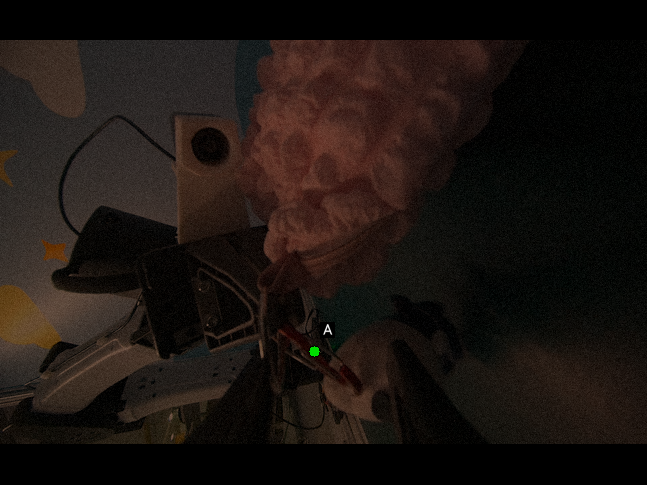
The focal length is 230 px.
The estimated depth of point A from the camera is 11 cm.
